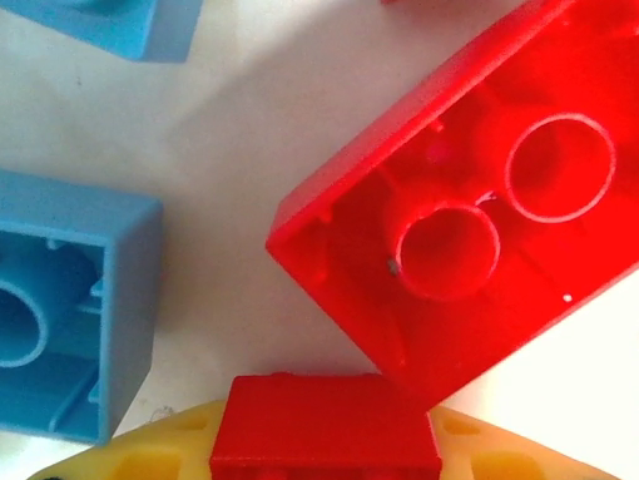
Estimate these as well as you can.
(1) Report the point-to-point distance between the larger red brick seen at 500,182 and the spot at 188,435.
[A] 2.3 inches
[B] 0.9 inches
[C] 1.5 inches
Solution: A
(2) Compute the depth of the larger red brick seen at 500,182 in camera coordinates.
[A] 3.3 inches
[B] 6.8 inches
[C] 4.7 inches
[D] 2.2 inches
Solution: D
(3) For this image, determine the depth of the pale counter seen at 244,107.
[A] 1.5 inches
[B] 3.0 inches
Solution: B
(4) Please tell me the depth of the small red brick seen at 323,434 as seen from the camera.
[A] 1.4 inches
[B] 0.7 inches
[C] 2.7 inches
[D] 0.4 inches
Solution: C
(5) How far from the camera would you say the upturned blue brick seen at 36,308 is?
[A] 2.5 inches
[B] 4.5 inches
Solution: A
